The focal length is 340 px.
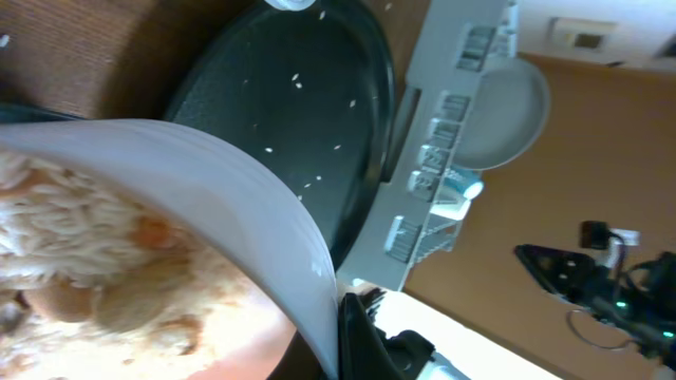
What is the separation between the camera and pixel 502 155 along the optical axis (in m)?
0.512

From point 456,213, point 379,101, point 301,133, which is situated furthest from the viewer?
point 456,213

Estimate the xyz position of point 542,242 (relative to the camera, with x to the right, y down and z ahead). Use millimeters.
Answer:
(562, 142, 941)

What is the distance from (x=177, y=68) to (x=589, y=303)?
1.838 feet

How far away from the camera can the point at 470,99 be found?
0.468 meters

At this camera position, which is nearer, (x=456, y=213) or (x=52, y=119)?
(x=52, y=119)

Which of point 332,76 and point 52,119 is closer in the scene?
point 52,119

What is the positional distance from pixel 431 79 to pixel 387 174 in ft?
0.489

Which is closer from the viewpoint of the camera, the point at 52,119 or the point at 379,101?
the point at 52,119

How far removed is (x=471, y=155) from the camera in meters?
0.536

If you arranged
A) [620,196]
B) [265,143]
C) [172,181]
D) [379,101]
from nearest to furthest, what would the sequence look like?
[172,181] → [265,143] → [379,101] → [620,196]

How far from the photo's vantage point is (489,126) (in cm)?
52.9

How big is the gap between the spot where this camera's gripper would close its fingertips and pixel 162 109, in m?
0.171

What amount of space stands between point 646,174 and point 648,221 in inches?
4.44

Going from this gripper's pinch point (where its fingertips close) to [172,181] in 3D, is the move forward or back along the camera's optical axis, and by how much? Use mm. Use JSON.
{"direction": "back", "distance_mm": 27}

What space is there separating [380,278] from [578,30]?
76.0cm

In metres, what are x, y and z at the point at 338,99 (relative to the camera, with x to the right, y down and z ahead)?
(0.000, -0.096, 0.362)

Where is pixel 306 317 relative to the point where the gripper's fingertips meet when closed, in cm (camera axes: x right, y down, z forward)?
(-0.5, -0.9, -2.7)

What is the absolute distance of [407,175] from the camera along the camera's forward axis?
19.49 inches

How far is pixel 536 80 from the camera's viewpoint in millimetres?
503

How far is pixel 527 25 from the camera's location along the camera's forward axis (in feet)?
2.760

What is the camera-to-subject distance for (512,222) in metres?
0.979

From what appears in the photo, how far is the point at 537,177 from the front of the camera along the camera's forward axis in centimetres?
93.8

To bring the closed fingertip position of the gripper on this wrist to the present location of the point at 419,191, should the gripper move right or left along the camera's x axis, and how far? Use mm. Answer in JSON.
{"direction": "right", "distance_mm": 116}

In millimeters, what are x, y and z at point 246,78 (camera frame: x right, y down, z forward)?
(-67, -81, 247)

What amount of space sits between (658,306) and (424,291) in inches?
28.07

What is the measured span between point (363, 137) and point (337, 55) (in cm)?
13.6
